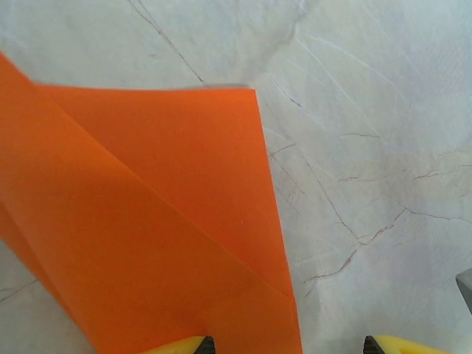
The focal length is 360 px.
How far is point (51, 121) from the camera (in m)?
0.072
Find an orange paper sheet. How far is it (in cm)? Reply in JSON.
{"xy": [138, 203], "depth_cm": 8.3}
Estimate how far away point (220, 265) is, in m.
0.097
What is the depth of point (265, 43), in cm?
11.0
